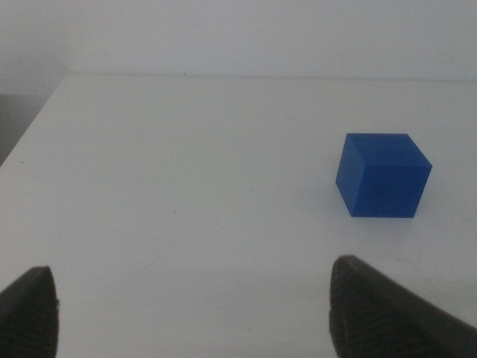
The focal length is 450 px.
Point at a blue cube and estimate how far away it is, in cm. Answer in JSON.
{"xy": [385, 164], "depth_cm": 33.3}
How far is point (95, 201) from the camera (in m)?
0.383
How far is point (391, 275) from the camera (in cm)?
31.1
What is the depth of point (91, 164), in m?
0.432
